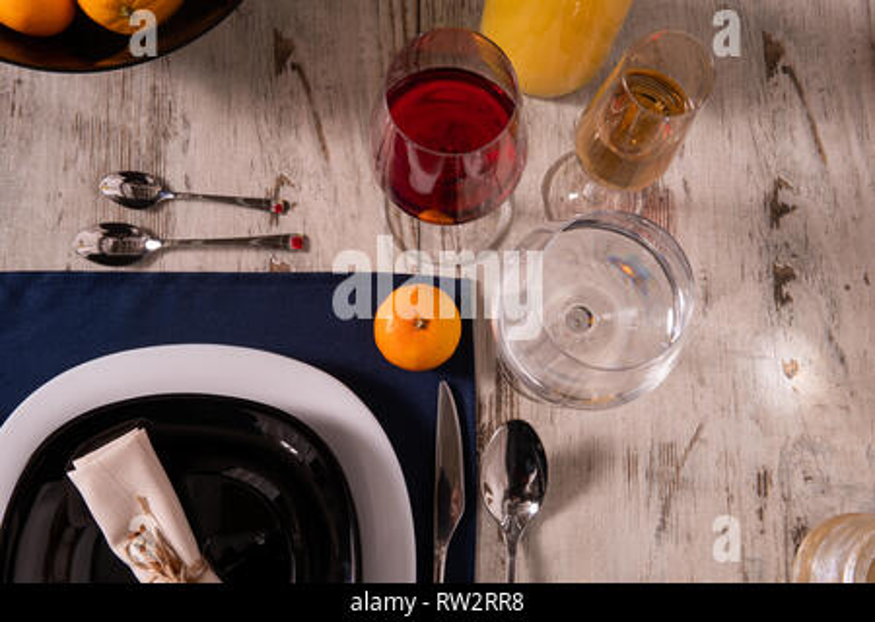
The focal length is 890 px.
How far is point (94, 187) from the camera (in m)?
0.55
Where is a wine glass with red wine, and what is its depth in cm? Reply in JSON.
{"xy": [450, 144], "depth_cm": 49.1}
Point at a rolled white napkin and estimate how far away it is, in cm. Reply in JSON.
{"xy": [140, 512], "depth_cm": 47.2}
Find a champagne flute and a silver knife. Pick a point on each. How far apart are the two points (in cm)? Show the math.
Champagne flute: at (632, 127), depth ~ 50.4 cm
Silver knife: at (446, 479), depth ~ 51.7 cm
Difference in the image plane ~ 22.7 cm
Depth difference = 51.7 - 50.4 = 1.3 cm
Distance = sqrt(difference in the image plane**2 + depth difference**2) = sqrt(22.7**2 + 1.3**2) = 22.7 cm
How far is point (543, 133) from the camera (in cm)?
57.1
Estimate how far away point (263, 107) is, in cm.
56.5
